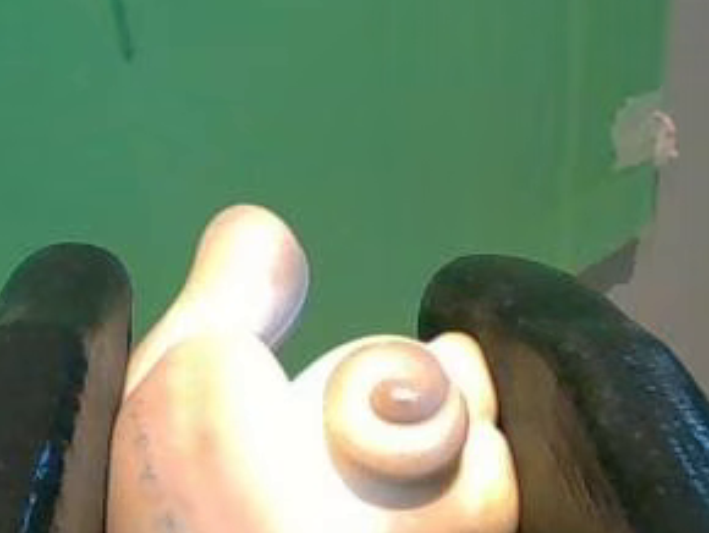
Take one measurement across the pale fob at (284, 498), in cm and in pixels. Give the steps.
Physical span: about 3.2 cm
Endpoints: (111, 498), (512, 498)
Apparent span = 512 - 111 = 401 px
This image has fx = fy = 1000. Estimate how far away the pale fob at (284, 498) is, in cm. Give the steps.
Distance = focal length * physical span / apparent span = 1000 * 3.2 / 401 = 8.0 cm
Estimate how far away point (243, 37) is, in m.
0.396
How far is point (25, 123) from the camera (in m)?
0.356
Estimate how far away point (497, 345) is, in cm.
8.7
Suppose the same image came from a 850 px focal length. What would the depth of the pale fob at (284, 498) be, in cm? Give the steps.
Distance = focal length * physical span / apparent span = 850 * 3.2 / 401 = 6.8 cm
